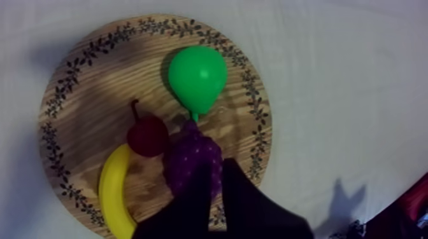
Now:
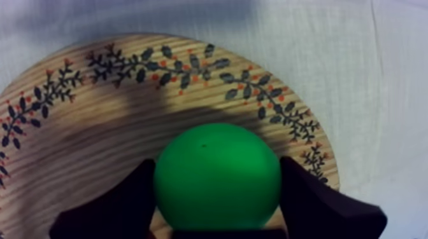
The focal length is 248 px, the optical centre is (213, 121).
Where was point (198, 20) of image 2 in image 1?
[186, 10]
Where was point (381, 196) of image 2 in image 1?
[309, 120]
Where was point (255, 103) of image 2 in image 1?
[213, 46]
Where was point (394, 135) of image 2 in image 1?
[307, 77]
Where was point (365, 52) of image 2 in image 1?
[276, 26]
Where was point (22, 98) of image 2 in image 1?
[101, 37]
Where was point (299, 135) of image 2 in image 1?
[237, 63]
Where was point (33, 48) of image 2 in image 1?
[106, 17]
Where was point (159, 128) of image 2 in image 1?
[169, 55]
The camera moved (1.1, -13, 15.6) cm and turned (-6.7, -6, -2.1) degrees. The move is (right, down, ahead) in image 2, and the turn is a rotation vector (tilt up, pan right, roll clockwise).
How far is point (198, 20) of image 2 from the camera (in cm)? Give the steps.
In image 1: (186, 10)
Lens distortion: too large to triangulate
Depth by eye ≈ 14.8 cm
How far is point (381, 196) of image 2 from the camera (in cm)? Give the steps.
In image 1: (309, 120)
Lens distortion: too large to triangulate
Depth by eye ≈ 23.0 cm
